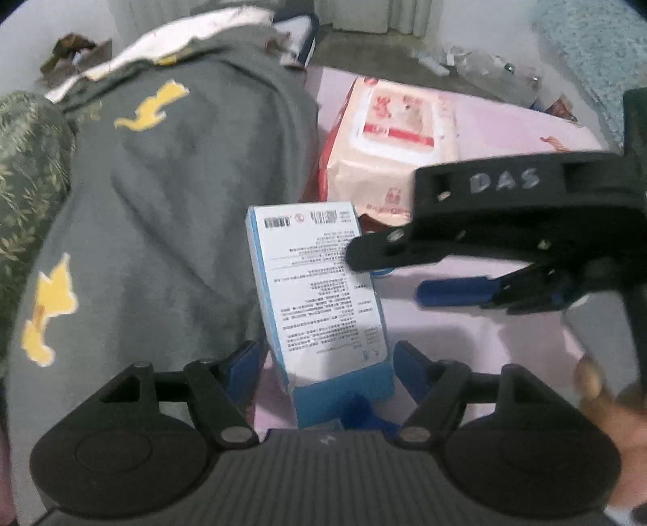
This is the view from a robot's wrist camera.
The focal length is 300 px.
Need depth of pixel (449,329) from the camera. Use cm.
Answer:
21 centimetres
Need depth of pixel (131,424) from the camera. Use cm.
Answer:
5 centimetres
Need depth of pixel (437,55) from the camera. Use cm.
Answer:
134 centimetres
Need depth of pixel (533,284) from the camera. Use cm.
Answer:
13 centimetres
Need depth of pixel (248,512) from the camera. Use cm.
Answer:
4 centimetres
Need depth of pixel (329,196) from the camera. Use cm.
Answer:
22 centimetres
